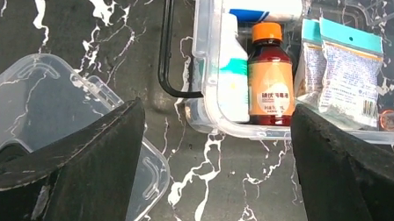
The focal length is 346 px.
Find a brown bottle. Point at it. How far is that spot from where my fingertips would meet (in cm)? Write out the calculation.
Where the fingertips would meet: pixel (215, 111), depth ≈ 14.9 cm
Brown bottle: pixel (268, 78), depth ≈ 31.2 cm
Forward = object depth - fingertip depth = 31.2 - 14.9 = 16.3 cm
Right of the fingertips ≈ 4.6 cm
Down from the fingertips ≈ -0.9 cm
Distance = sqrt(forward^2 + right^2 + down^2) = sqrt(16.3^2 + 4.6^2 + (-0.9)^2) = 17.0 cm
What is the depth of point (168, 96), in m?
0.329
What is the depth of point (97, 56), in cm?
32.1
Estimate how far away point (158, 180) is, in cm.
31.0
